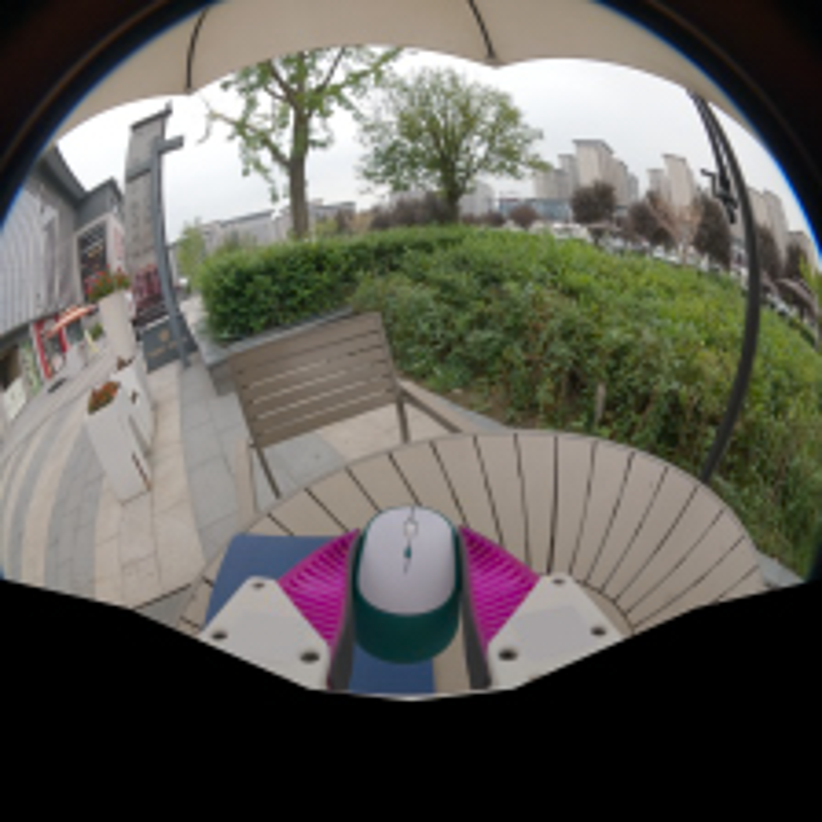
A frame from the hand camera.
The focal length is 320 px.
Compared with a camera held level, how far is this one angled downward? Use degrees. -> 31 degrees.
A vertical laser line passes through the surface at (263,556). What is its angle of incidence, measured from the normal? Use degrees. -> 1 degree.
